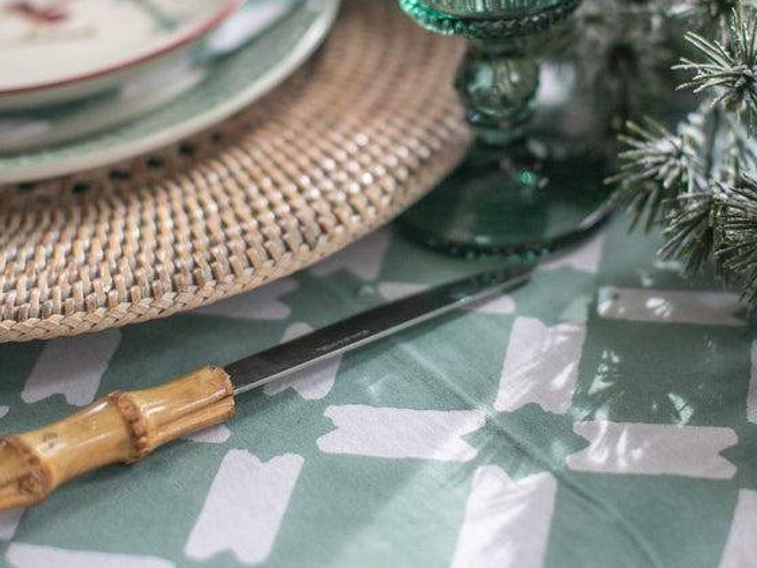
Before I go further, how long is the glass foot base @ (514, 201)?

0.062 m.

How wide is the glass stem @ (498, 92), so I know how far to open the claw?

0.023 m.

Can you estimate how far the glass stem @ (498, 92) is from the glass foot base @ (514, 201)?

0.033 m.

